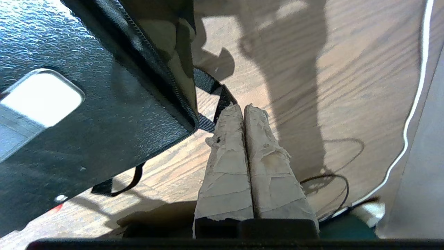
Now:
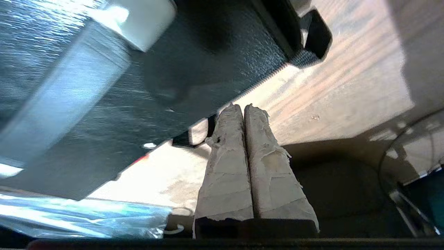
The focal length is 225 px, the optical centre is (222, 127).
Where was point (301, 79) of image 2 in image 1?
[184, 151]
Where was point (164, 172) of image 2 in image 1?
[44, 223]
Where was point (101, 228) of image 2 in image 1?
out of view
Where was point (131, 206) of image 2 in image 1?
out of view
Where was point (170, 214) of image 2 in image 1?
out of view
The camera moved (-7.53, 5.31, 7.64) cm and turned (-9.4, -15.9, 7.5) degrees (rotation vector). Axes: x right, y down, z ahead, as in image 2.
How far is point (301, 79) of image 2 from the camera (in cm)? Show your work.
Match in image 1: (184, 151)
Lens distortion: small
With the camera's turn undone = (184, 151) rotated by (9.4, 15.9, -7.5) degrees = (248, 114)
Shift in x = 248 - 301 = -53 px
Pixels from centre = 248 - 222 = 26 px
Depth = (focal length × move right - pixels from centre × move ahead) / shift = (225 × (-7.53) - 26 × 7.64) / (-53) = (-1694.25 - 198.64) / (-53) = -1892.89 / (-53) = 35.7 cm
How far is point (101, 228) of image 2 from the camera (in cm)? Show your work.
Match in image 1: out of view, so can't triangulate
Estimated depth ≈ 60.4 cm
